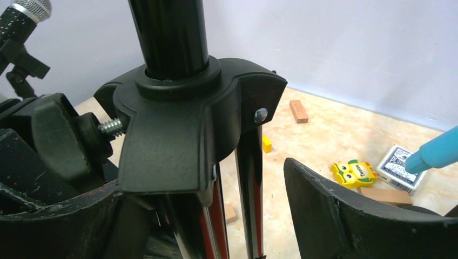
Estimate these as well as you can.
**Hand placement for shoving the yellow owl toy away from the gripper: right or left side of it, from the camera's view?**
Left.

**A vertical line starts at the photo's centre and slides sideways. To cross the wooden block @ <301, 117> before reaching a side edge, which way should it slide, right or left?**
Right.

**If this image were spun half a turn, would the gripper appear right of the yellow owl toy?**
Yes.

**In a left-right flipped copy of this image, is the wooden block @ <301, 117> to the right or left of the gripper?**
Left.

